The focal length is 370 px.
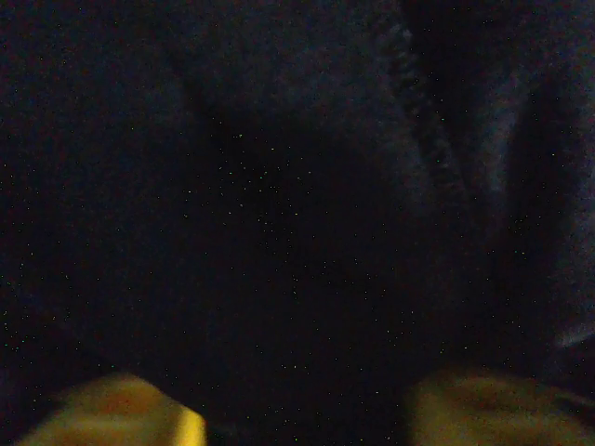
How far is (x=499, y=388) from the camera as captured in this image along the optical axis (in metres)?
0.066

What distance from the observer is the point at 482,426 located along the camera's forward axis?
0.058m

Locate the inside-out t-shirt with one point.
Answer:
(279, 186)

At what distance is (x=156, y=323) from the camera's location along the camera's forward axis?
0.218ft

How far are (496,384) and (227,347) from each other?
51 millimetres

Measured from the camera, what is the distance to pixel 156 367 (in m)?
0.066

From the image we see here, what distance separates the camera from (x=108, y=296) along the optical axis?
0.067 meters

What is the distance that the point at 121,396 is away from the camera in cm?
6.6

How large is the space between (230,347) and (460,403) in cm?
4.2

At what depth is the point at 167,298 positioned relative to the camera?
6.7cm

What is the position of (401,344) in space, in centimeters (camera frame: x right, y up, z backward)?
(2.1, -2.4, -7.4)

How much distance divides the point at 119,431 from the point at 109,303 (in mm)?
22

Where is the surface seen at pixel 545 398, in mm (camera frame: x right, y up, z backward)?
(43, -30, -63)

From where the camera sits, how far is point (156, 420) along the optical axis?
0.061 meters
